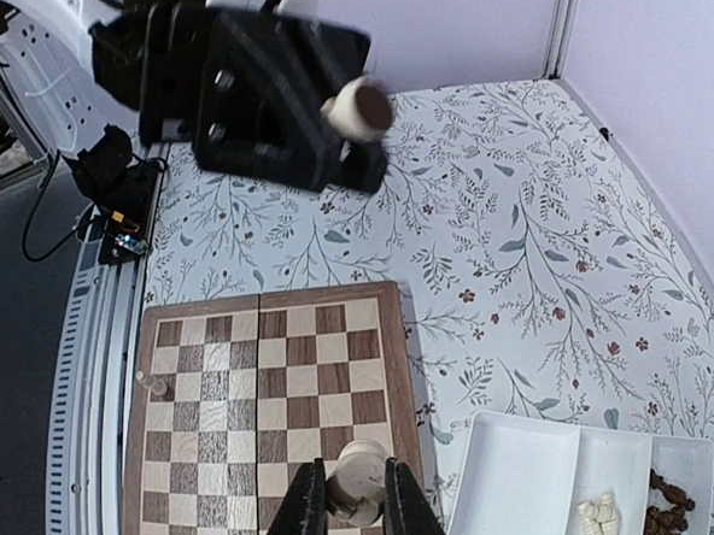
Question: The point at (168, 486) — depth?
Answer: ~31.8 cm

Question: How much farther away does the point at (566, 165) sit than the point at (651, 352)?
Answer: ~16.0 cm

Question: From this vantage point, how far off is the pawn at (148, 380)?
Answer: ~34.5 cm

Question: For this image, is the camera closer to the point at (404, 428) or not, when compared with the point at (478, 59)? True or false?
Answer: true

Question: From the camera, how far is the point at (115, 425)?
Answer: ~37.6 cm

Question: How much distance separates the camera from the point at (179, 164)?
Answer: ~60.2 cm

